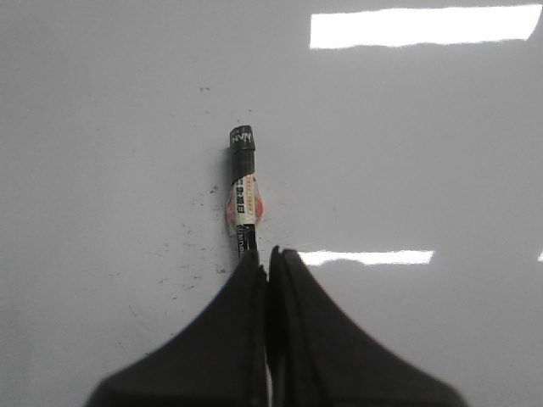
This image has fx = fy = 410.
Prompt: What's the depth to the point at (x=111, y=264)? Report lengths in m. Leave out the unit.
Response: 0.334

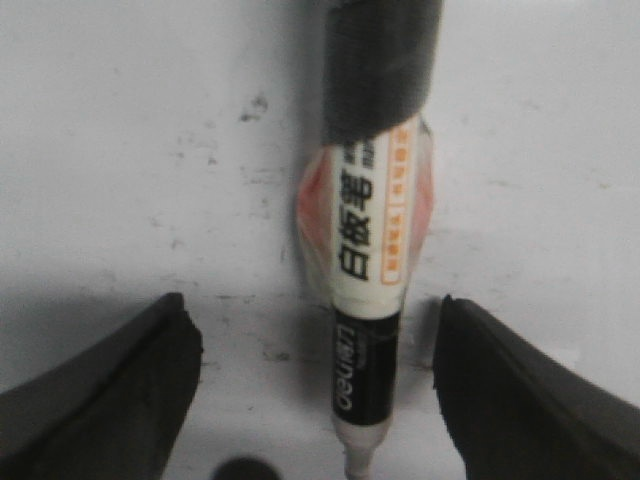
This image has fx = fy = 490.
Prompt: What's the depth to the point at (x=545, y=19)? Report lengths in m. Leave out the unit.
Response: 0.096

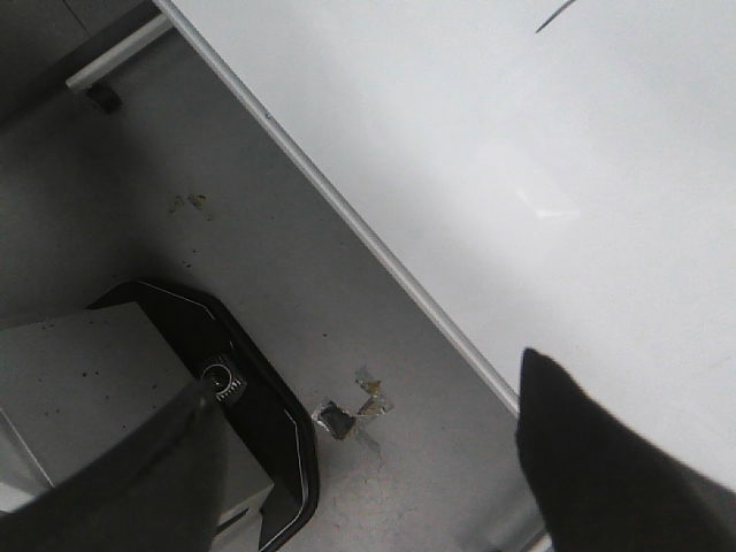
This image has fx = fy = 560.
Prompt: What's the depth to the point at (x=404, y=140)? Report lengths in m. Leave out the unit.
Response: 0.410

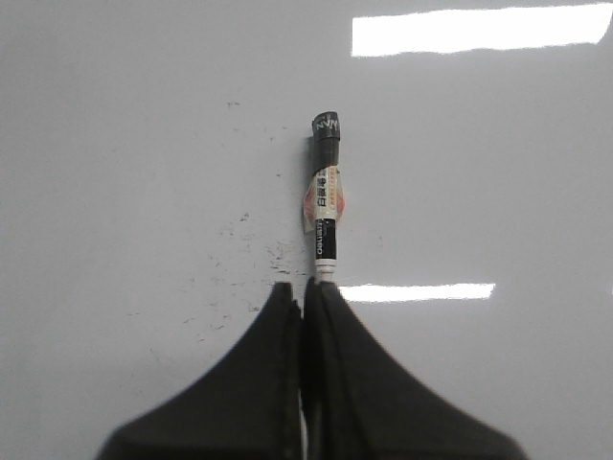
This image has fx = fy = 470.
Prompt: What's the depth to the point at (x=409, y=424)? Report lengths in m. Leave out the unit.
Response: 0.062

